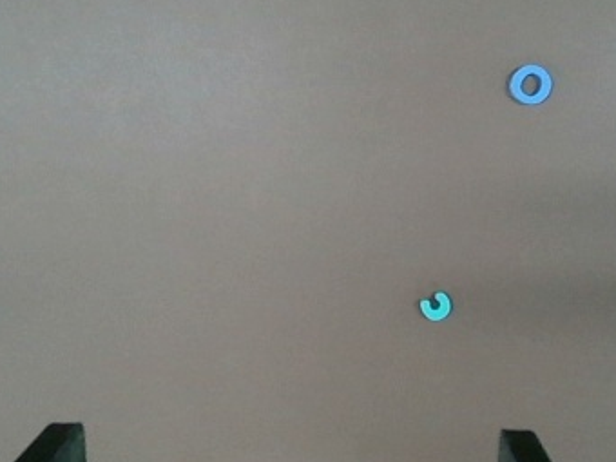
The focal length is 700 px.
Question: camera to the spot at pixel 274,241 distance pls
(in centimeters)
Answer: 61.9

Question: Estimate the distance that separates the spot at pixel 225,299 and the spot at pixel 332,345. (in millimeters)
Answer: 103

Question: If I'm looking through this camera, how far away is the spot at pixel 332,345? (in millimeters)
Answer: 629

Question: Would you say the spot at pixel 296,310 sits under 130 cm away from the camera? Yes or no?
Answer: yes

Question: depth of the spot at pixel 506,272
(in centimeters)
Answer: 60.7

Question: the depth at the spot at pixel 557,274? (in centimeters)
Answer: 60.4

